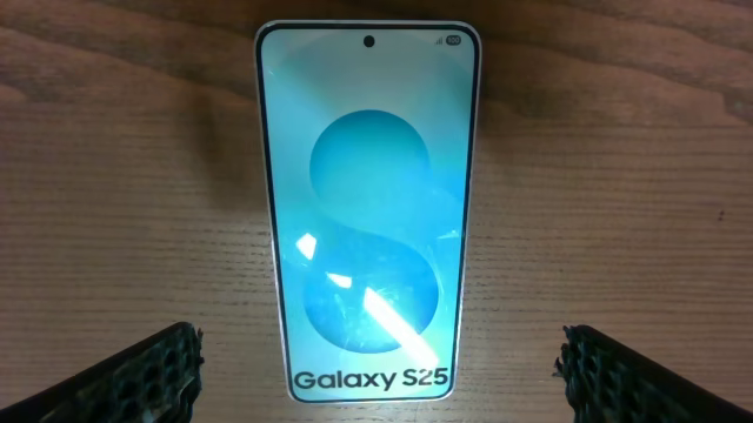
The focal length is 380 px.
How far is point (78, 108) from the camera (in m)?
0.122
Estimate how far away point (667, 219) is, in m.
0.152
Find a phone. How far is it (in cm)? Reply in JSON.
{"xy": [370, 82], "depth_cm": 11.9}
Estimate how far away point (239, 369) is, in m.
0.160
